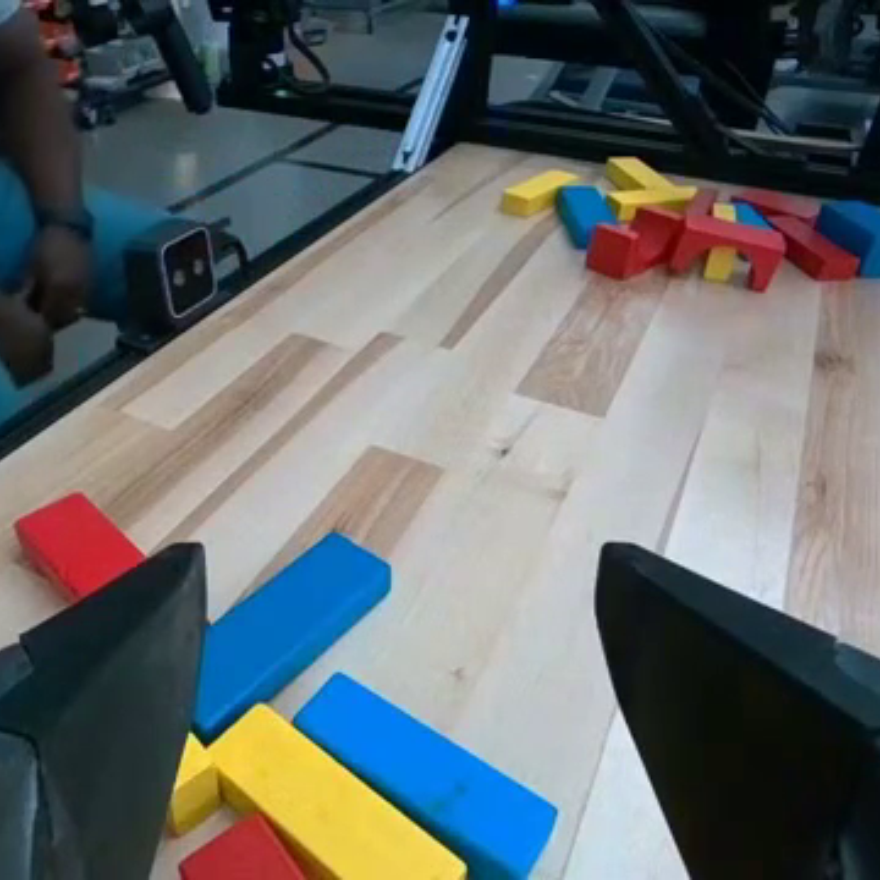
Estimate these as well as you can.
Out of the yellow block seen at <353, 839> and the blue block seen at <282, 627>, which is closer to where the gripper's fingertips are?
the yellow block
On which side of the red block seen at <81, 551> do the gripper's jaws appear in the photo, left or right?
right
The yellow block seen at <353, 839> is the goal: which vertical direction on screen gets the red block seen at <81, 551> there?
down
